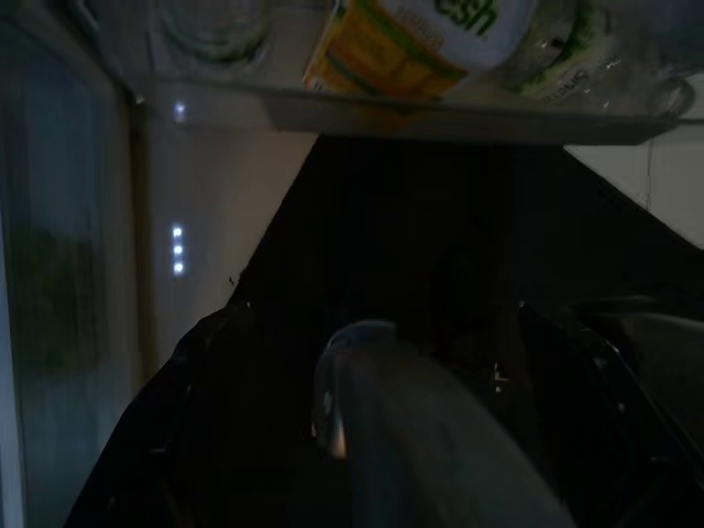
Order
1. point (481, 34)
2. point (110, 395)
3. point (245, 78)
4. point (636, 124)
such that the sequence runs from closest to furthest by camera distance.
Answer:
point (481, 34)
point (245, 78)
point (636, 124)
point (110, 395)

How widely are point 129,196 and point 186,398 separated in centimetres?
52.6

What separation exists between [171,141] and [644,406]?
1.989 ft

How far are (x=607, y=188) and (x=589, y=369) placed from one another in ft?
2.484

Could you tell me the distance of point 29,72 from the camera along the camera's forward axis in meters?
0.347

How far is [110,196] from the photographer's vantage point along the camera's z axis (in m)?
0.482

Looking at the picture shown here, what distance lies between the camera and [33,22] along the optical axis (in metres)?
0.305

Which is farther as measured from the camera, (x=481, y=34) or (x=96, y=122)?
(x=96, y=122)

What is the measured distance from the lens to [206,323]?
0.306 ft

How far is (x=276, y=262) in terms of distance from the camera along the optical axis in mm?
619

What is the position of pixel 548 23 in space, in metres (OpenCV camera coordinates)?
(0.116, -0.143, 0.256)

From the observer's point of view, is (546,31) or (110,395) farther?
(110,395)

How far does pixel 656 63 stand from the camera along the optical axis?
32.0 centimetres

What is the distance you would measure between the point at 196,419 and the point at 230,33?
7.44 inches

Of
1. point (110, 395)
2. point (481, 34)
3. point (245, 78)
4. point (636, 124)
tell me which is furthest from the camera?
point (110, 395)

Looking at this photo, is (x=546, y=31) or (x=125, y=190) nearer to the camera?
(x=546, y=31)

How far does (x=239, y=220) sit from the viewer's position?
1.980 ft

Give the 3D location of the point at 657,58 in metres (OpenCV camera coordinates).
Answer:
(0.222, -0.151, 0.316)

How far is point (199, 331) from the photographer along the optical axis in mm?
89

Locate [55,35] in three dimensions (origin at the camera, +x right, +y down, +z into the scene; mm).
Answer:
(-225, -176, 333)

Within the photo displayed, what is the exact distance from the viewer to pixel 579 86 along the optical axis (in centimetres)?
29.8

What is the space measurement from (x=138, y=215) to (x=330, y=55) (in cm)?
43.7

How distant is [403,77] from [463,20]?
0.180 ft
